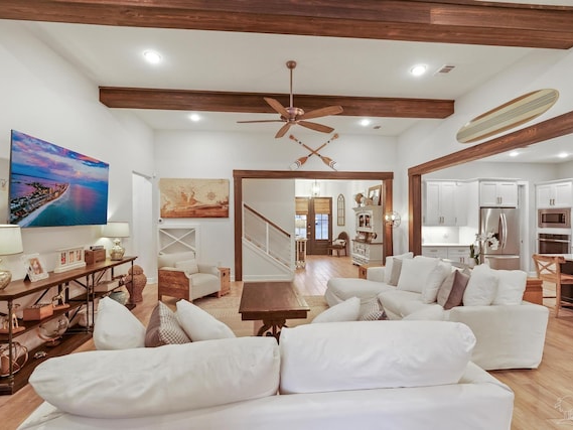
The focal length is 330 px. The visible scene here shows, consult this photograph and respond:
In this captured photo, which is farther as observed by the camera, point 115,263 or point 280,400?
point 115,263

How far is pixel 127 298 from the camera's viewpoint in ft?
16.1

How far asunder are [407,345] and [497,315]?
206 centimetres

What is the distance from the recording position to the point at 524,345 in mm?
2917

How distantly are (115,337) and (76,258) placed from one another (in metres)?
2.87

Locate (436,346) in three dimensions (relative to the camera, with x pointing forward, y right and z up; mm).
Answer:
(1392, 641, -563)

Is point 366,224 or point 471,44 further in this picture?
point 366,224

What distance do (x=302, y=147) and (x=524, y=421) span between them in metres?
5.67

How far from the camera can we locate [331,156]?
707 cm

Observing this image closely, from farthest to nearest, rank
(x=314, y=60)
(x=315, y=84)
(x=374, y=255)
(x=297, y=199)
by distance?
(x=297, y=199), (x=374, y=255), (x=315, y=84), (x=314, y=60)

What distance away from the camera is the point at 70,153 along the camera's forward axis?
375cm

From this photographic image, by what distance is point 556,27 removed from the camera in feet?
9.49

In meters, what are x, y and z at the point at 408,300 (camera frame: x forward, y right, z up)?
(3.64, 1.36, -0.95)

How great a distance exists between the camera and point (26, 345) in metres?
3.32

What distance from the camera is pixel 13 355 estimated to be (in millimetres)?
2855

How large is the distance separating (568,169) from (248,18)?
837cm

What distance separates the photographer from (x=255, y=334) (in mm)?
3812

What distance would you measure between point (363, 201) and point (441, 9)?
24.3 feet

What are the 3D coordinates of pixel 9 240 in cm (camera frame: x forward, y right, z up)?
(253, -213, -19)

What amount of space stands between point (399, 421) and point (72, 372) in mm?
1274

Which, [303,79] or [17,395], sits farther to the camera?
[303,79]

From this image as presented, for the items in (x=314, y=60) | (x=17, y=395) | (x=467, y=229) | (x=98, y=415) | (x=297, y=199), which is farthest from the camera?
(x=297, y=199)

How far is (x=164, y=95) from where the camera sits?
15.8 ft
